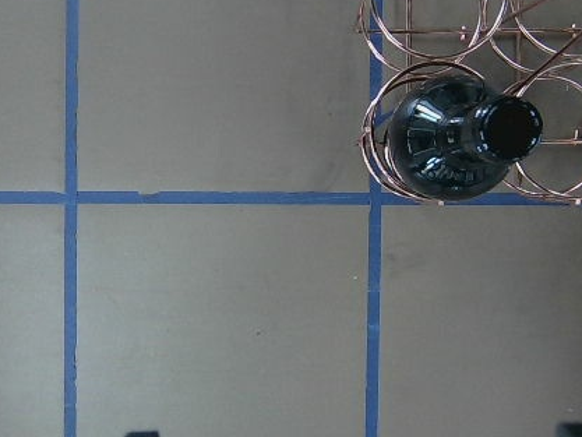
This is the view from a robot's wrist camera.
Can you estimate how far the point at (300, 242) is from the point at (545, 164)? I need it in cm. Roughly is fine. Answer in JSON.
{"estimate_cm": 20}

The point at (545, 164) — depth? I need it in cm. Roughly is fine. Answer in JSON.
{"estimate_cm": 51}

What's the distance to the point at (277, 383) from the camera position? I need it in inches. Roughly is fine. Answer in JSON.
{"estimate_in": 21}

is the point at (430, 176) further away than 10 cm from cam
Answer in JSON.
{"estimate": true}

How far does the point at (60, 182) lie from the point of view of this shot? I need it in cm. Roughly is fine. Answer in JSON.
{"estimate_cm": 52}

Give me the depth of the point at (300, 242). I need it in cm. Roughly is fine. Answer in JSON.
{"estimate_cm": 52}

